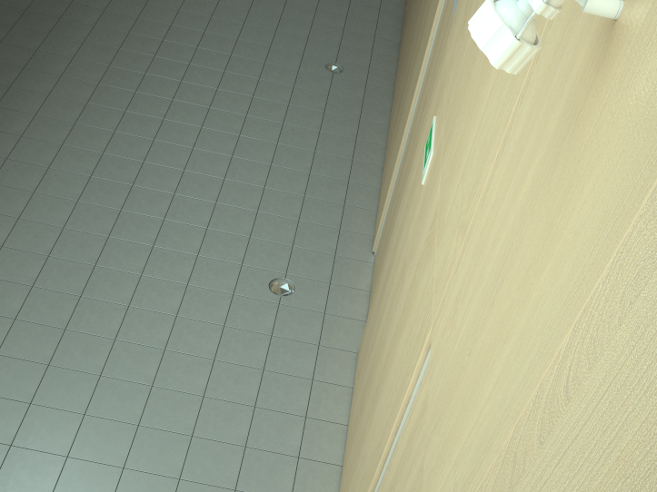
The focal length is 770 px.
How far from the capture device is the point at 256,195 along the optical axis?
641cm

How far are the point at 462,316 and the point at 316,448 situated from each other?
8.98 feet

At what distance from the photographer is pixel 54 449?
165 inches

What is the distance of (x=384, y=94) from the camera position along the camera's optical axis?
7.97 m

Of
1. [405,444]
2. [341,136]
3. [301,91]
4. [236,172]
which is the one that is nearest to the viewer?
[405,444]

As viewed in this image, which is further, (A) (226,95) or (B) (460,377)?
(A) (226,95)

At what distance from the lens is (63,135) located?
6.59 meters

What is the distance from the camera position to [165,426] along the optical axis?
14.6ft

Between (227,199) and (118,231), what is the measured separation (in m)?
0.93

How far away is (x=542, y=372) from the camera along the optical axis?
4.05 ft

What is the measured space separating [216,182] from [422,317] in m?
4.01

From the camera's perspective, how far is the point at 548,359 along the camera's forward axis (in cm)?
123

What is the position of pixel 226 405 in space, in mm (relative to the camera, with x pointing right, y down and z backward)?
(-622, 944, -4670)

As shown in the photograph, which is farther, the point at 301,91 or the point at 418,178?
the point at 301,91

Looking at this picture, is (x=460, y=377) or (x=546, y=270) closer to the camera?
(x=546, y=270)

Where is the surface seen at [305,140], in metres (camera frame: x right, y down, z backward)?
(-0.20, -0.85, -7.14)

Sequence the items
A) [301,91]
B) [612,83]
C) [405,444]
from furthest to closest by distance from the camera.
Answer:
[301,91] > [405,444] > [612,83]

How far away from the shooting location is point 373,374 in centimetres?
385

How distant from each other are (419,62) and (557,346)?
451cm

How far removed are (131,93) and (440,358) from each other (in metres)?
5.69

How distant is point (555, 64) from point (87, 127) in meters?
5.59

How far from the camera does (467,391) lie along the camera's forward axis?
1719mm

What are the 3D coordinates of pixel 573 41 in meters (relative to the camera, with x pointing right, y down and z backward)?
(0.45, -0.36, -1.63)
